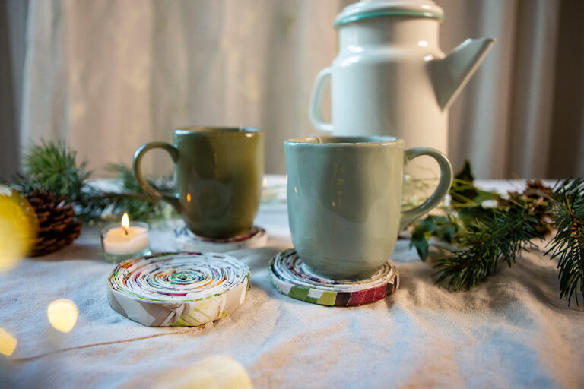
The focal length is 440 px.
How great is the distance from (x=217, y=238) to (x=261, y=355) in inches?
11.1

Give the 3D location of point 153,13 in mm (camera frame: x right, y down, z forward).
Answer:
(-423, -553, 1338)

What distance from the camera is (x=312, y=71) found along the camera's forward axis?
1.29m

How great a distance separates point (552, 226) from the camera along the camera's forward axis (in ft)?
2.06

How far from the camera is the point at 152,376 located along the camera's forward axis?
319 mm

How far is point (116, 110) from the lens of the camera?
137 cm

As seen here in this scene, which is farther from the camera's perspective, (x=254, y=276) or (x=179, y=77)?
(x=179, y=77)

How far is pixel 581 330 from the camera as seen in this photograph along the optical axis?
0.39 meters

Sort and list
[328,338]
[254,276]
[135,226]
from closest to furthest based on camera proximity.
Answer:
[328,338], [254,276], [135,226]

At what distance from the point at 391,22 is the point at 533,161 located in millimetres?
916

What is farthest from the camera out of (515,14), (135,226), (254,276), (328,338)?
(515,14)

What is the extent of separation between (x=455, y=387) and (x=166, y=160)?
1299 mm

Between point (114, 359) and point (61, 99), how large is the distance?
120 cm

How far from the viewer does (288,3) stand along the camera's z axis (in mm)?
1323

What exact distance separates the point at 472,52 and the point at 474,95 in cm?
78

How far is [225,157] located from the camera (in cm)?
57

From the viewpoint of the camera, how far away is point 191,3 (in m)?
1.33

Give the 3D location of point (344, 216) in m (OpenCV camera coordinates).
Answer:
(0.05, 0.02, 0.43)

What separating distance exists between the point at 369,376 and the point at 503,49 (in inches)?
47.7

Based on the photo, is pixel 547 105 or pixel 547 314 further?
pixel 547 105

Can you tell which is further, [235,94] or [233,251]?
[235,94]

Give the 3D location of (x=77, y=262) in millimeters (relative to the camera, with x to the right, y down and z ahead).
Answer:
(-272, 86, 556)

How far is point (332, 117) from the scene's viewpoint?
73 centimetres
